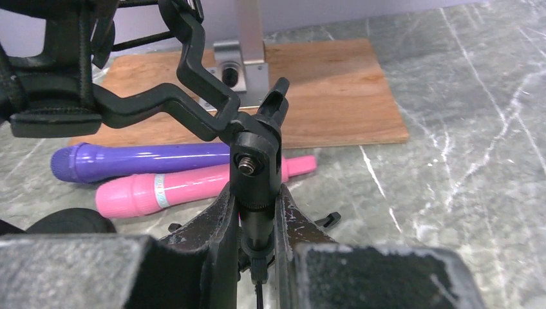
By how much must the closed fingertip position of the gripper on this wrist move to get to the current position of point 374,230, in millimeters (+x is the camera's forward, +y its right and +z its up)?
(135, 111, -58)

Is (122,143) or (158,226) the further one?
(122,143)

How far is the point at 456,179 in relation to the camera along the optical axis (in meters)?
0.31

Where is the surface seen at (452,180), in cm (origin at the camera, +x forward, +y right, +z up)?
(31.3, 20.5, -2.8)

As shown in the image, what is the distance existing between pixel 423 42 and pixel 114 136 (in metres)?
0.51

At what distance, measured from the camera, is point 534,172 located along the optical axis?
0.31 meters

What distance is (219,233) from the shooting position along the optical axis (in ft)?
0.27

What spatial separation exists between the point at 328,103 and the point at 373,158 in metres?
0.10

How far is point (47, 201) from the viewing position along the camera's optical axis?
0.33m

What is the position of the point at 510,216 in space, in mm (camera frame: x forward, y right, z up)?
(284, 246, -62)

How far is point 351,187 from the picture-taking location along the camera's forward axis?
316 millimetres

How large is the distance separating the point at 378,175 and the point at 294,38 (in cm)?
31.3

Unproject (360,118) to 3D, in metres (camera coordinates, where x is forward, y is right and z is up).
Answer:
(0.362, 0.116, 0.049)

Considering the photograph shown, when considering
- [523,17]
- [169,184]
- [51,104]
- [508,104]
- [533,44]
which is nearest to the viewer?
[51,104]

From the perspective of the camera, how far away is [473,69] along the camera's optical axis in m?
0.43

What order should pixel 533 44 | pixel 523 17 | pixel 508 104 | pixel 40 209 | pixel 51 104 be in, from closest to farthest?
pixel 51 104
pixel 40 209
pixel 508 104
pixel 533 44
pixel 523 17

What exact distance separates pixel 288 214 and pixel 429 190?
10.68 inches

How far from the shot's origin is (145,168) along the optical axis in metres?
0.31

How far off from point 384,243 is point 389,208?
0.04 meters

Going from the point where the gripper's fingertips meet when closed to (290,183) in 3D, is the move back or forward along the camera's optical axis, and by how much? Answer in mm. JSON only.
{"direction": "forward", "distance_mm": 175}

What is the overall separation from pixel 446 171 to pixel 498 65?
9.54 inches

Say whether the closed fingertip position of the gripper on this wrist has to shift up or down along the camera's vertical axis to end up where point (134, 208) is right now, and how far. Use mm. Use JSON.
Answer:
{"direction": "down", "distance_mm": 37}

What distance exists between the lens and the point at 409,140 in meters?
0.35

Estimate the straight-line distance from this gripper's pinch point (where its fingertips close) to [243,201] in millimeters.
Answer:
38

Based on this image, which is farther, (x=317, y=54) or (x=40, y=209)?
(x=317, y=54)

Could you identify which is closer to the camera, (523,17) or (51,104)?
(51,104)

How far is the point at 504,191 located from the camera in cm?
30.0
